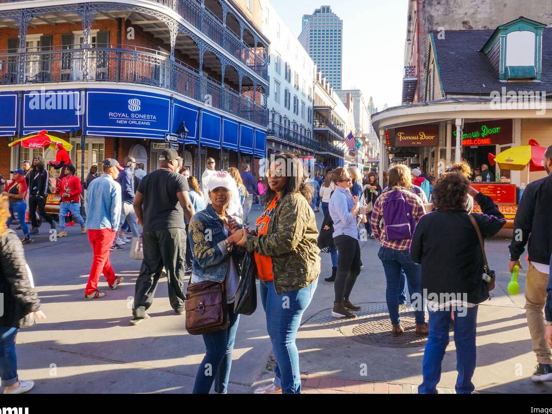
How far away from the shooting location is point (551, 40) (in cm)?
1667

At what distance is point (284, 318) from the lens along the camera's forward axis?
2.88 metres

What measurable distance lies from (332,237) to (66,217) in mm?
10372

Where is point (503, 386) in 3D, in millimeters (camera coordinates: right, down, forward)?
(1921, 1511, 3532)

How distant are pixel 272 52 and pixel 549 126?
28.2 meters

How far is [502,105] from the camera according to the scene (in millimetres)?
11849

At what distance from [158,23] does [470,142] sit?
14.0m

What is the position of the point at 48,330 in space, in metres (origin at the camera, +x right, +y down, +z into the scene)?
(-2.55, 1.39, 4.82)

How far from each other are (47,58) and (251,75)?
13.0m

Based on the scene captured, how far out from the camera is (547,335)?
261 centimetres

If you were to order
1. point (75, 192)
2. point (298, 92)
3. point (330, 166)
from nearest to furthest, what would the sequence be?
point (75, 192)
point (298, 92)
point (330, 166)

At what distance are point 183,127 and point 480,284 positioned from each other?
651 inches

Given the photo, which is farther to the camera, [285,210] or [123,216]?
[123,216]

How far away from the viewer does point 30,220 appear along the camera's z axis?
39.1 ft

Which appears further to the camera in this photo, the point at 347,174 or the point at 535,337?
the point at 347,174

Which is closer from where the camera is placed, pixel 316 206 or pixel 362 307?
pixel 362 307

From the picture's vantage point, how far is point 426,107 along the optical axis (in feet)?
41.5

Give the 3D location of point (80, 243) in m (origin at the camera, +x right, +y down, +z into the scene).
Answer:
(-4.71, 0.88, 10.28)

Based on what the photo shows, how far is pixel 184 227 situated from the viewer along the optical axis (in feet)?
17.5

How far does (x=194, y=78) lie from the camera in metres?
20.9

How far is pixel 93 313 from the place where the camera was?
5396 mm

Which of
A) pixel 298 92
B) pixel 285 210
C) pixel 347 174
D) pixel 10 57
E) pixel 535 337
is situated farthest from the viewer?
pixel 298 92

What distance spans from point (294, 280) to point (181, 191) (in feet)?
8.86
